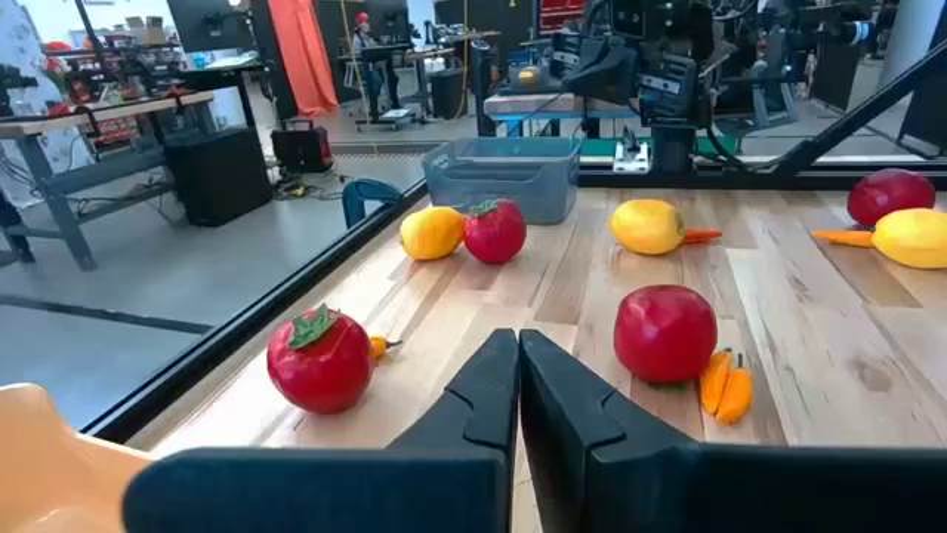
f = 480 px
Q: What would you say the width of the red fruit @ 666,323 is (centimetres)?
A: 6.3 cm or so.
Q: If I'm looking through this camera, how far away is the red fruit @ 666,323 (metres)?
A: Maybe 0.304 m.
